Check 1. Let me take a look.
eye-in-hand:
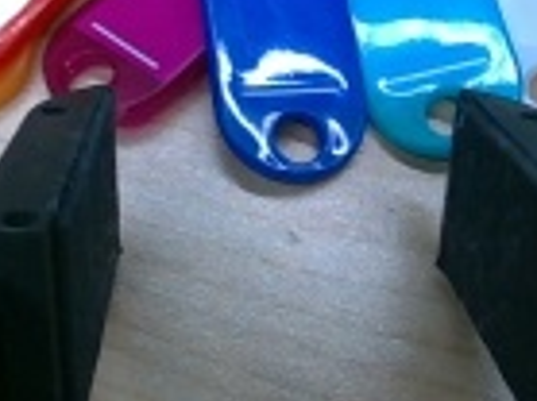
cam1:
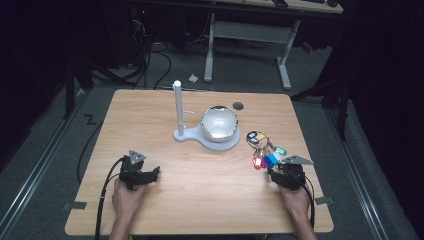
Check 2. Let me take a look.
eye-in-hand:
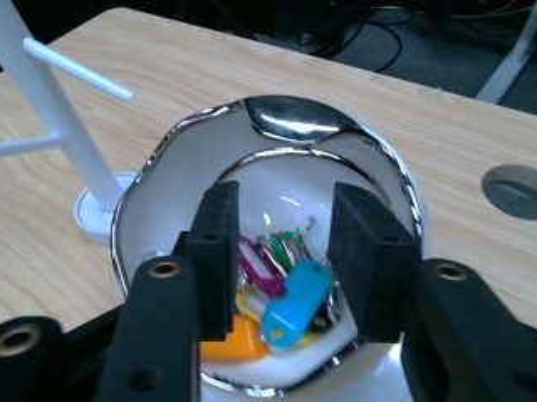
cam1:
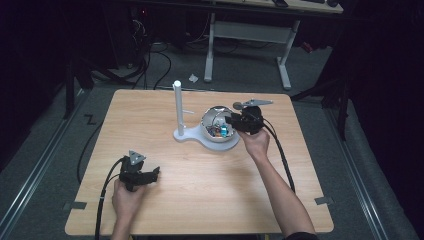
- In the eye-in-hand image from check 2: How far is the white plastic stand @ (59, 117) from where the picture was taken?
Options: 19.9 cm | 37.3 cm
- 19.9 cm
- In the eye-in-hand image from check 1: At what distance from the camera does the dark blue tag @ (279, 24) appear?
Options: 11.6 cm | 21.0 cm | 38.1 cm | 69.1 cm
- 11.6 cm
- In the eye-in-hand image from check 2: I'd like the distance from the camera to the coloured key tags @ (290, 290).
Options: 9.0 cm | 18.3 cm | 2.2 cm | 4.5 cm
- 18.3 cm
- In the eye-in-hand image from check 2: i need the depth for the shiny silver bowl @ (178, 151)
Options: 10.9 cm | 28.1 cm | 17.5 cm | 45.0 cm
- 17.5 cm
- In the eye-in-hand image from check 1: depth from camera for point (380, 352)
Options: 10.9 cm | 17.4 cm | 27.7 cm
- 10.9 cm
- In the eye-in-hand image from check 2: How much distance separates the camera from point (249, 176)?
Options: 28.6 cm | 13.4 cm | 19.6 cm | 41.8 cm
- 19.6 cm
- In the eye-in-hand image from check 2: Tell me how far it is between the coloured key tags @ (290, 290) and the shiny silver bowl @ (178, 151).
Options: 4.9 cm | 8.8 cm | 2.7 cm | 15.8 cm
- 8.8 cm
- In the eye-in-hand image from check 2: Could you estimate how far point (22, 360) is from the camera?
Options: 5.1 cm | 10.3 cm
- 5.1 cm
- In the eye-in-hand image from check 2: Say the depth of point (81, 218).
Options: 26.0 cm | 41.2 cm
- 26.0 cm
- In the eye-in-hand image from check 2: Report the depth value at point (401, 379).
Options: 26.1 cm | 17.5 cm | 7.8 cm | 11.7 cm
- 17.5 cm
